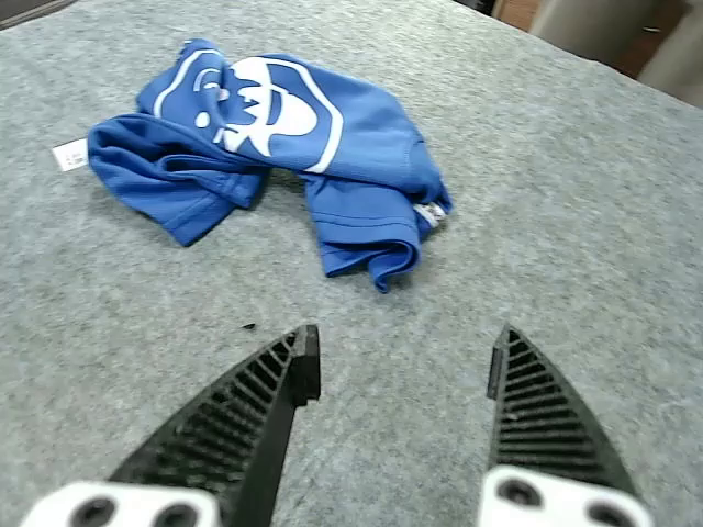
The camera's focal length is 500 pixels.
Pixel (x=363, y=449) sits 0.24 metres from the camera.
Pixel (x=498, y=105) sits 0.42 metres from the camera.
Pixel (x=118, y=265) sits 0.31 metres from the camera.
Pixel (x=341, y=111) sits 0.35 metres from the camera.
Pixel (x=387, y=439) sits 0.24 metres from the camera.
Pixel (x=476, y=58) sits 0.46 metres from the camera.
